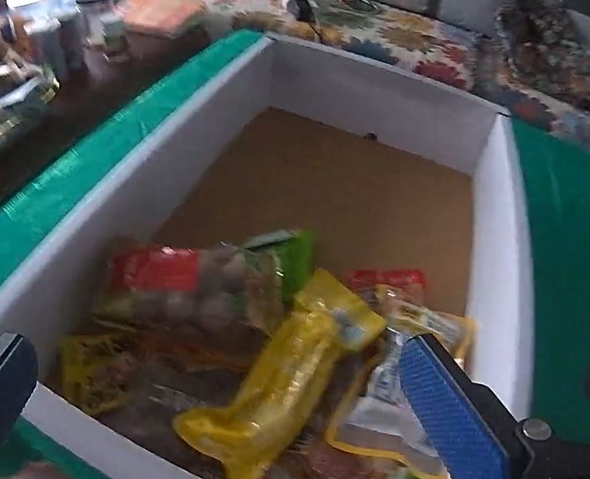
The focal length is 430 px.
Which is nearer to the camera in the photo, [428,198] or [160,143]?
[160,143]

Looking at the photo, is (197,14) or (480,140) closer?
(480,140)

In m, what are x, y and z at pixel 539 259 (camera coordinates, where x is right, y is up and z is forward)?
(0.280, -0.026, 0.432)

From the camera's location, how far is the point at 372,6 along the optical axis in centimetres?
115.9

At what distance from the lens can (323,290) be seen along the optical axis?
1.017ft

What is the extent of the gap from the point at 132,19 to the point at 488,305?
89.4cm

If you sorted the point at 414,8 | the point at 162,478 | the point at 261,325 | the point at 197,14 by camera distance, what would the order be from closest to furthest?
the point at 162,478
the point at 261,325
the point at 197,14
the point at 414,8

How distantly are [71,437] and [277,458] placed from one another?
12.9cm

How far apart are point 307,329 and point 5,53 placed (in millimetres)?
719

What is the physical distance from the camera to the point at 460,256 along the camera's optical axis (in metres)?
0.414

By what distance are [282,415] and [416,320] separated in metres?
0.129

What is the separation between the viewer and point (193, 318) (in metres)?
0.261

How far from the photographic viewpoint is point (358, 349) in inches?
11.57

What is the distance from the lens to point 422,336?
0.111m

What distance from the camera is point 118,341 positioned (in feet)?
0.928

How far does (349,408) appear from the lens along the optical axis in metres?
0.269

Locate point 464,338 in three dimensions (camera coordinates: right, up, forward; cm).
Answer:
(13.8, -7.9, 32.0)

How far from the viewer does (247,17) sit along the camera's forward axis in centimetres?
96.1

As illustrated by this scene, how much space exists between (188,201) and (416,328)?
240 mm

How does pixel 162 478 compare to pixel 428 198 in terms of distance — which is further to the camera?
pixel 428 198

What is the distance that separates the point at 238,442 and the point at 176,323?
0.085 meters

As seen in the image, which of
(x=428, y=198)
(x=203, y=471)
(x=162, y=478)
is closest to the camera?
(x=162, y=478)

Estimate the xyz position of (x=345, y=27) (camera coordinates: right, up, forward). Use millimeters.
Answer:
(146, 527, 989)
